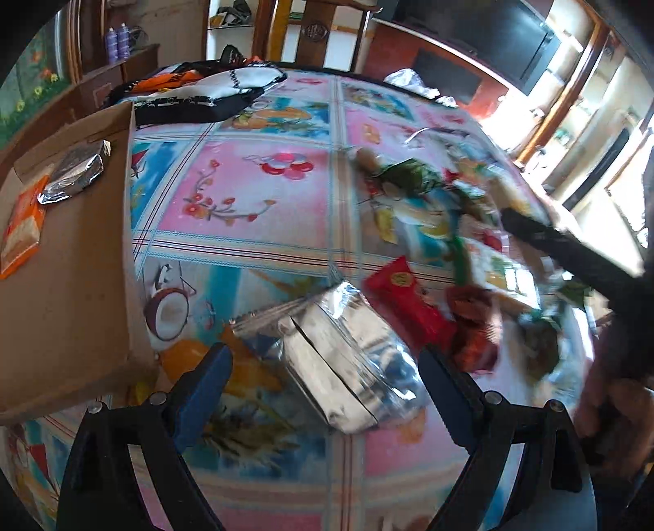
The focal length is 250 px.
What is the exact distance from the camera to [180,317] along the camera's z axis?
0.13 metres

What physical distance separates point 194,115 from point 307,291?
250 mm

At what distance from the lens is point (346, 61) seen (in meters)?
0.75

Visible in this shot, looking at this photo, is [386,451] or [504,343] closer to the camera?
[386,451]

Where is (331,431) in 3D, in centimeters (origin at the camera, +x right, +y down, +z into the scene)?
(0.3, 8.4, 11.6)

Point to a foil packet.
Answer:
(78, 176)

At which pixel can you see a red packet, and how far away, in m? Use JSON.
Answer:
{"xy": [409, 302], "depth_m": 0.148}

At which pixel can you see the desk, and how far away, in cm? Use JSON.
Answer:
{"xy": [254, 204], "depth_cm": 18.0}

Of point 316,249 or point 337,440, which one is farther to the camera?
point 316,249

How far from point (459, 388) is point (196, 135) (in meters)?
0.30

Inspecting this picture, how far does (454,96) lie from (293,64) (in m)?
1.48

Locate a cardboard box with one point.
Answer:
(82, 286)

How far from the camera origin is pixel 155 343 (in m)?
0.12

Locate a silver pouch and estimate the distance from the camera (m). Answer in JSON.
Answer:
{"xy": [327, 360], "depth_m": 0.109}

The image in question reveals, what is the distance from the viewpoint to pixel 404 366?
112mm

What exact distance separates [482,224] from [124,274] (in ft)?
0.92

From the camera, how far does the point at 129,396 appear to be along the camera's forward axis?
0.10 m

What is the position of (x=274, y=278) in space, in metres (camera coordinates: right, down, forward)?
(-0.032, 0.002, 0.154)

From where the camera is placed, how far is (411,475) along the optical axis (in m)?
0.11

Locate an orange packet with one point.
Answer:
(23, 229)

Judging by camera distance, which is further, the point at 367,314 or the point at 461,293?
the point at 461,293

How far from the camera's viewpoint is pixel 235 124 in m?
0.24

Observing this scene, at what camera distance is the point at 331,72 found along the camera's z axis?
0.41m
